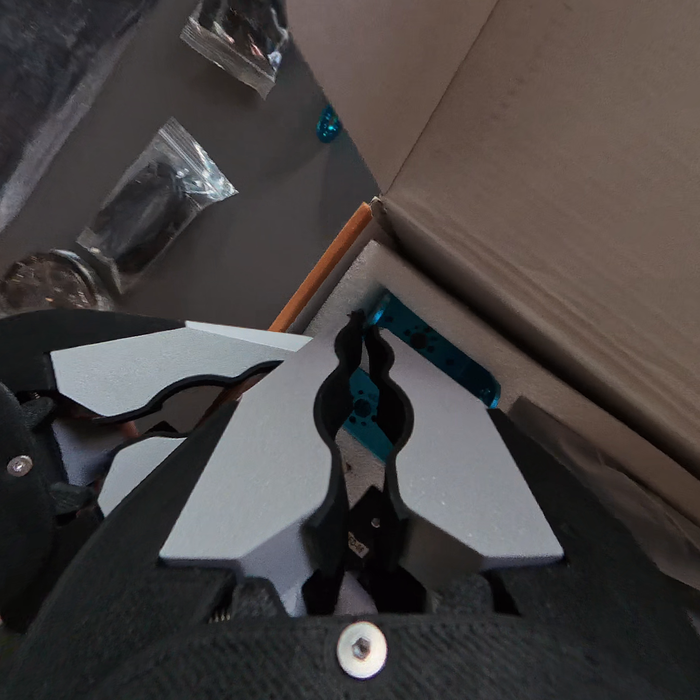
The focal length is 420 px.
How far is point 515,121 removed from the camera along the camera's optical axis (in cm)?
13.9

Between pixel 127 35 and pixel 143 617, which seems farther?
pixel 127 35

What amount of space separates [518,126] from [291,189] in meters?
0.162

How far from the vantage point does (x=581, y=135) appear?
13.1 centimetres

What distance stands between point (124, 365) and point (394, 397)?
9.6 centimetres

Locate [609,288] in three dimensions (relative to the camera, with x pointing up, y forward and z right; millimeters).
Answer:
(21, 141, 91)

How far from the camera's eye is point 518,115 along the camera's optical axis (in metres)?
0.138

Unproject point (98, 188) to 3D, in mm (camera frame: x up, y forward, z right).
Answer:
(111, 305, -173)

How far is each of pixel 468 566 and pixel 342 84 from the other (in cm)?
11.4

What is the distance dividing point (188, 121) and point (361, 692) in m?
0.323

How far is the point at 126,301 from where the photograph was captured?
0.303 metres

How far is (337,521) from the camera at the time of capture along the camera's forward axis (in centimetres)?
7.7

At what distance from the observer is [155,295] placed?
297mm

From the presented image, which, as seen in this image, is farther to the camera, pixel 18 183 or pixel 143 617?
pixel 18 183

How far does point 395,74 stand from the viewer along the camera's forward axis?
122 mm

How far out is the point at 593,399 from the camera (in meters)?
0.170

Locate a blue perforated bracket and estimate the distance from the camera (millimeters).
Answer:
[437, 346], 176 millimeters
